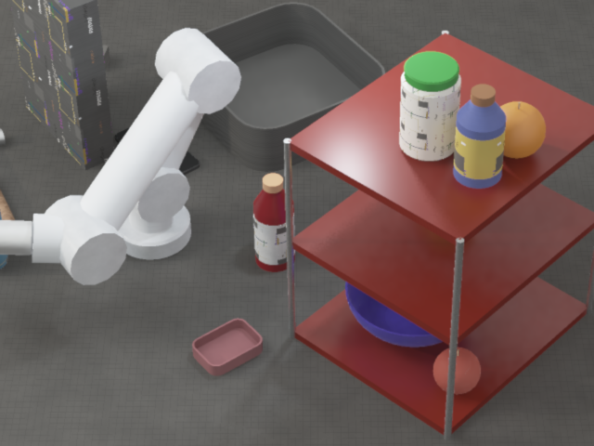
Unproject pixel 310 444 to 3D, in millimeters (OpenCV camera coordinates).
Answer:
(18, 301, 2311)

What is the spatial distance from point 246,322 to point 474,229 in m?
0.489

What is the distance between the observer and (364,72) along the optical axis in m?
2.865

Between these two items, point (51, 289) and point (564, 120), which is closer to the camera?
point (564, 120)

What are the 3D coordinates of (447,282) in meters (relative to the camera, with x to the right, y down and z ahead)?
(0.202, 0.080, 2.272)

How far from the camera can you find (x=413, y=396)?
2357 millimetres

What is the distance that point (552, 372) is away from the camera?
94.67 inches

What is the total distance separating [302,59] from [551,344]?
785 mm

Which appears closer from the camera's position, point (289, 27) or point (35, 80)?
point (35, 80)

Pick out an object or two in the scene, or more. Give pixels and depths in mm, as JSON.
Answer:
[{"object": "jar", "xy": [429, 106], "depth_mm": 2121}, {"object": "bottle", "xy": [480, 139], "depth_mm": 2094}]

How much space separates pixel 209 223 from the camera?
2653mm

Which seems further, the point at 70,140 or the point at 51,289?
the point at 70,140

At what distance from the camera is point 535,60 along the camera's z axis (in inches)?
116.45

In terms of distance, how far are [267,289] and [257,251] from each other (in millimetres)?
62

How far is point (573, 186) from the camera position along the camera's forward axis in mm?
2706

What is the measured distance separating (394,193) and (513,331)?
40.9cm

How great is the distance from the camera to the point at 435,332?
7.248ft

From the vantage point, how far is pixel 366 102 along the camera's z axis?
2.282 meters
